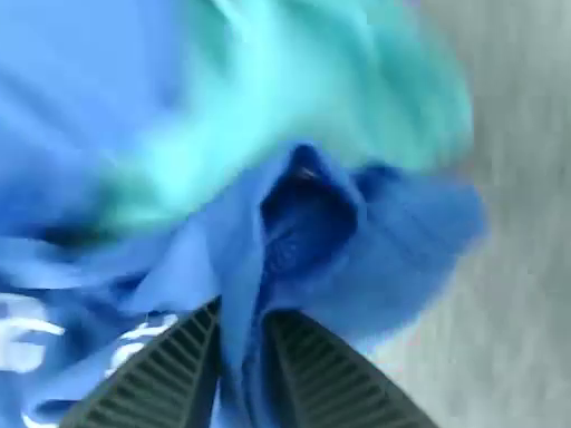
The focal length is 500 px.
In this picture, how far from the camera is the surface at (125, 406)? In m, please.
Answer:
0.089 m
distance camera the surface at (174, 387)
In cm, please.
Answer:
9.5 cm
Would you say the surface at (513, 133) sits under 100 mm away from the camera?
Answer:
nope
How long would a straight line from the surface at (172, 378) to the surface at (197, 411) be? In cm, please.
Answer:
0.8 cm
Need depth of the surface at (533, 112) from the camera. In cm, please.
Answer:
19.0 cm
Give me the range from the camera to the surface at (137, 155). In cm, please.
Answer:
15.9 cm
